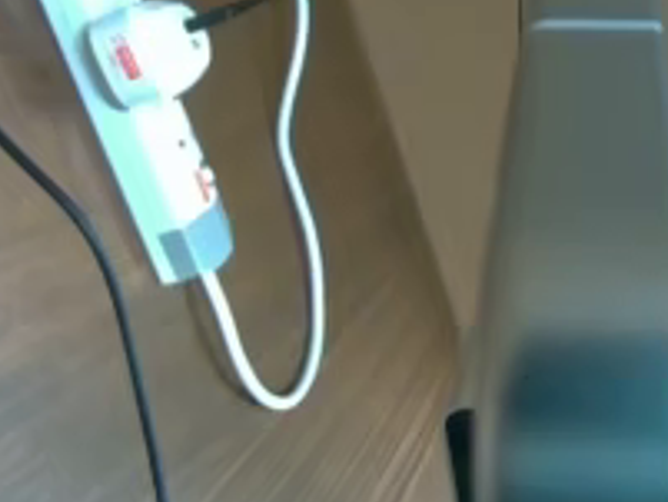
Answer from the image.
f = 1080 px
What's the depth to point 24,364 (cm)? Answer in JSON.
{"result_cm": 52.1}
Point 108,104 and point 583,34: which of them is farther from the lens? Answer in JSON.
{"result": "point 108,104"}
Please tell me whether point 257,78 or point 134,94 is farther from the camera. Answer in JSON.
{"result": "point 257,78"}
